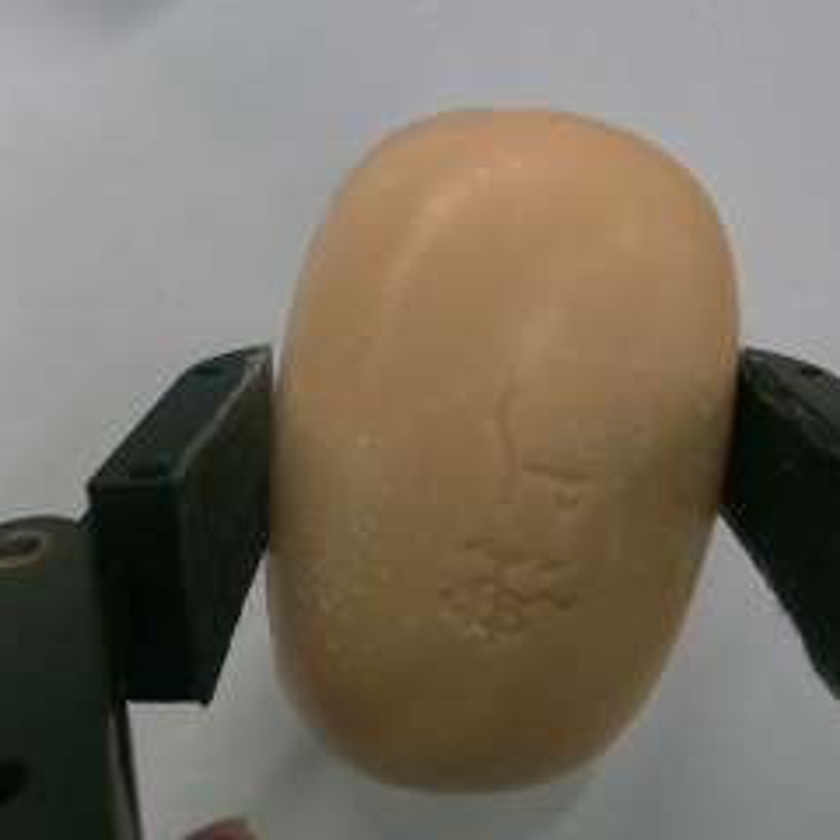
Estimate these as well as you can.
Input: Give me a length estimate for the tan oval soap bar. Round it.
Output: 3 in
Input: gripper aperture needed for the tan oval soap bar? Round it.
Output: 2 in
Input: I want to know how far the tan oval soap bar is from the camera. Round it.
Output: 3 in
